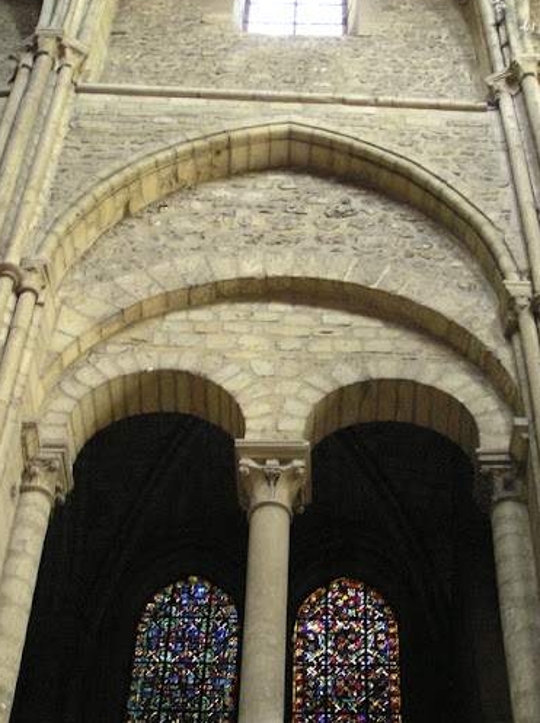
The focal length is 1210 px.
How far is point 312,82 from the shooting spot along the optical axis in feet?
37.8

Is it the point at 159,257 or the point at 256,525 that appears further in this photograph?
the point at 159,257

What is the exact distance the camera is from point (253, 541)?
785 cm

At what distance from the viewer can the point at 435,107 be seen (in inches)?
425

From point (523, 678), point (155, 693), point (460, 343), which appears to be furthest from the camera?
point (155, 693)

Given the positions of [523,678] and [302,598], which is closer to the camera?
[523,678]

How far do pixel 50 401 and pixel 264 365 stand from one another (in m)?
1.57

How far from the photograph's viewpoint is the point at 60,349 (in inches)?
347

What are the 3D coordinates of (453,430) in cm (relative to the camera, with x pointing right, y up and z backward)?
(135, -51, -891)

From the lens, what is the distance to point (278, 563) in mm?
7656

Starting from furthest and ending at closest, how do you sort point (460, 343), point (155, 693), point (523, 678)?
point (155, 693) > point (460, 343) > point (523, 678)

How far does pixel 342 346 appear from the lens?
9.06 metres

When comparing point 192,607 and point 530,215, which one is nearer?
point 530,215

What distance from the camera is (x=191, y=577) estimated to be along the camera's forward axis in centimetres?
1211

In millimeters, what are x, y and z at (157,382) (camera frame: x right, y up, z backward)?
(-834, -157, -8979)

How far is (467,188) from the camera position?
9.87m

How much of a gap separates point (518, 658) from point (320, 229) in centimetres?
410

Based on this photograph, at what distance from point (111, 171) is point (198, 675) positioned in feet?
15.1

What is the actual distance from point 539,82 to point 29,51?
459 cm

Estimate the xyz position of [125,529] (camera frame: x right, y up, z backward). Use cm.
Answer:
(-148, -173, -1245)

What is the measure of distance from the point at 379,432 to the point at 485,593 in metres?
2.05

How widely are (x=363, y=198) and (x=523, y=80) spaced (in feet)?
6.04

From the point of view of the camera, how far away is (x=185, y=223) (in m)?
9.96
